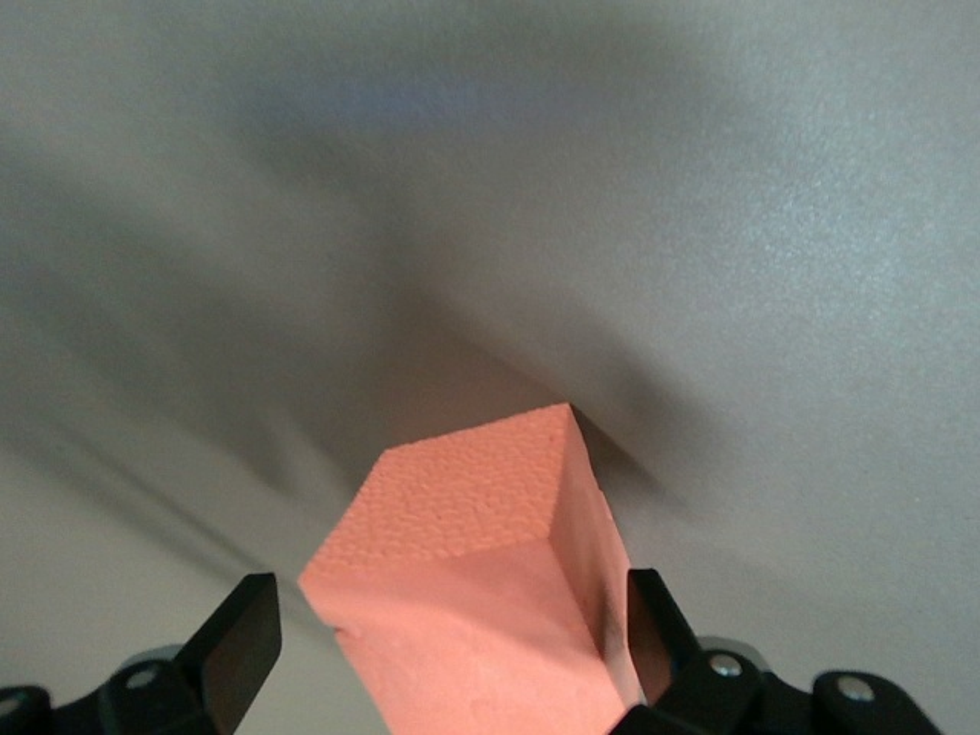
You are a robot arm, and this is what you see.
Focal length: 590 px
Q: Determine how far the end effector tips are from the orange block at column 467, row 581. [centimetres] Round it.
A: About 5 cm straight-line.
